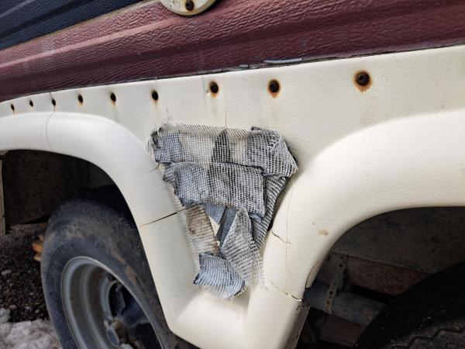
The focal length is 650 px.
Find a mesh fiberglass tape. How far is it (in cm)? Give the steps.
Pixel: (225, 195)
Edge pixels: (215, 127), (237, 293)
Apparent size = sqrt((237 - 215)**2 + (293 - 127)**2) = 167 px
Real size ~ 26.0 cm
Depth = focal length * real size / apparent size = 650 * 26.0 / 167 = 101.2 cm
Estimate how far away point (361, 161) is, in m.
0.845
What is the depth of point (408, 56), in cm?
80.7
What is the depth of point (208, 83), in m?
0.994
